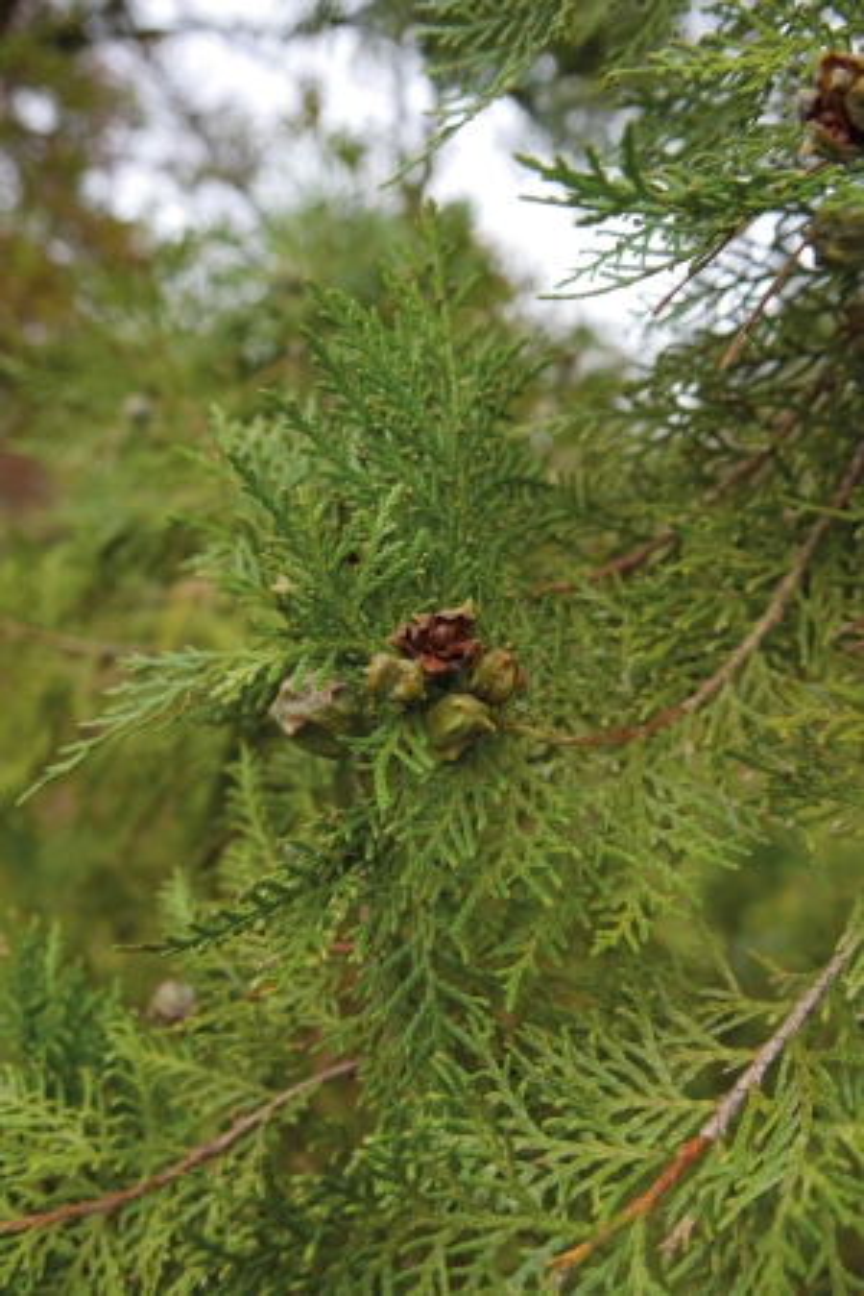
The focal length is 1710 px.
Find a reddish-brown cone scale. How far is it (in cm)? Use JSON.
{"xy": [439, 640], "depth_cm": 31.3}
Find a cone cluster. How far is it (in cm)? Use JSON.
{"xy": [410, 681], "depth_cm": 30.9}
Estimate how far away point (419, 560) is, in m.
0.325
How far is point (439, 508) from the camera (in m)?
0.334
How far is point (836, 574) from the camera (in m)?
0.372
